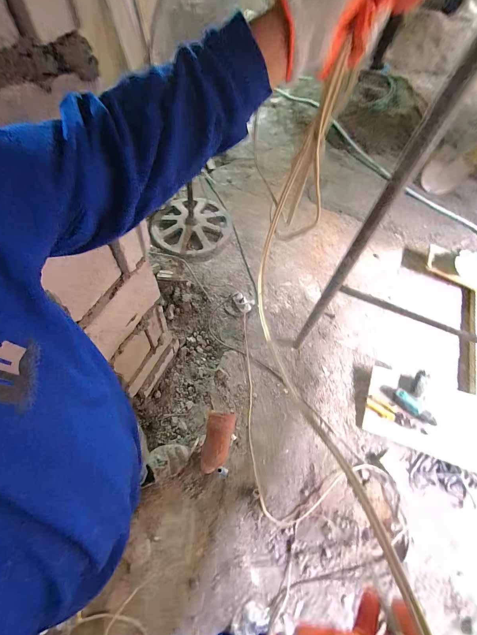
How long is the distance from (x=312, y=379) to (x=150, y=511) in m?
0.863

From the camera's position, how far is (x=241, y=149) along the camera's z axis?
2202 mm

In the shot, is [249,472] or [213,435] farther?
[249,472]

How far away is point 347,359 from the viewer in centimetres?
142.7

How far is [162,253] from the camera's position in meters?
1.595

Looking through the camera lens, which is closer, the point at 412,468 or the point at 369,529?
the point at 369,529

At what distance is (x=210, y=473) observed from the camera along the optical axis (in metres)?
1.155

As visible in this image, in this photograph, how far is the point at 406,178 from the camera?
0.668 meters

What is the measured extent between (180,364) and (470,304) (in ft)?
4.986

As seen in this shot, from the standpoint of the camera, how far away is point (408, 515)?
1.106 metres

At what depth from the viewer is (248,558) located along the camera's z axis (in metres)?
1.067

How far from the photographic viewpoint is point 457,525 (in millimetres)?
1131

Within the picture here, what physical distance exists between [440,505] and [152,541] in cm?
107.2

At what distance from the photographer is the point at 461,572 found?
105.6 cm

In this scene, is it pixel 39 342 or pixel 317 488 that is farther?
pixel 317 488

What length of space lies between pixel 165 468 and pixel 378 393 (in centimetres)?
94.2

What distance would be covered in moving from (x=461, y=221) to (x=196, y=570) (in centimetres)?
233.7

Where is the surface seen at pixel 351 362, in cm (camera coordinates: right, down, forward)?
(50.8, 21.0, 142.2)

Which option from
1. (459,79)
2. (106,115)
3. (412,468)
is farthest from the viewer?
(412,468)

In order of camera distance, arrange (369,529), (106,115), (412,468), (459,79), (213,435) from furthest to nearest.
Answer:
(412,468) > (369,529) > (213,435) > (459,79) > (106,115)

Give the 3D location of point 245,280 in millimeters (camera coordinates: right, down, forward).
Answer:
(15, -209, 1625)

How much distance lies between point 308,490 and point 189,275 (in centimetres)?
113.4

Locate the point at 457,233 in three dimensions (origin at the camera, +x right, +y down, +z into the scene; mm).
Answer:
(1304, -518, 1933)
